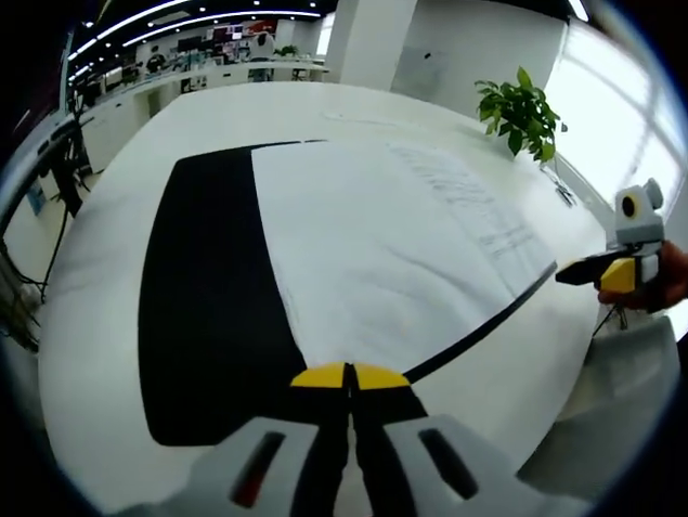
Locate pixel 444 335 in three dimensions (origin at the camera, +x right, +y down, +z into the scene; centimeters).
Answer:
(7.2, 5.5, 14.5)

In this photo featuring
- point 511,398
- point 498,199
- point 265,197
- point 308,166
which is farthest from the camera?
point 498,199

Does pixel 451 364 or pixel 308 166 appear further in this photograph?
pixel 308 166

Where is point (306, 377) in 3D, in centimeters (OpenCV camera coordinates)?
(-1.7, 5.4, 9.2)

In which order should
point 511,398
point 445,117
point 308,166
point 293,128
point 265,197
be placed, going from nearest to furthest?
point 511,398 → point 265,197 → point 308,166 → point 293,128 → point 445,117

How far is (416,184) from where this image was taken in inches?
10.44

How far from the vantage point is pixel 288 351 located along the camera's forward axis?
0.127 metres

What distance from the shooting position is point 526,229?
10.50 inches

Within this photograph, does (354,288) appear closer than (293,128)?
Yes

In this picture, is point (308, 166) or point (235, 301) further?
point (308, 166)

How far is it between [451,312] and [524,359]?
10.0cm

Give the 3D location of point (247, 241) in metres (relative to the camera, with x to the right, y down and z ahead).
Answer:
(-0.078, -0.014, 0.173)

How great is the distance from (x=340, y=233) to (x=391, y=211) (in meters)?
0.063

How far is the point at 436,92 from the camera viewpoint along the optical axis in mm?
2294

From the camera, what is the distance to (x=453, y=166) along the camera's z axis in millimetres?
347

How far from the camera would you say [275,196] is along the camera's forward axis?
0.694 feet

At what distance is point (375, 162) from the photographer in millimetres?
286

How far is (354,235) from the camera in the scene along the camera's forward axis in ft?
0.629

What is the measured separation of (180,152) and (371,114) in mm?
445

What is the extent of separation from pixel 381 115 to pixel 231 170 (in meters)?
0.446

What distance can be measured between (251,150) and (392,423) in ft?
1.071

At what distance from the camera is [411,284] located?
0.167 metres

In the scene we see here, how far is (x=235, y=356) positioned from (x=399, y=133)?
0.474m
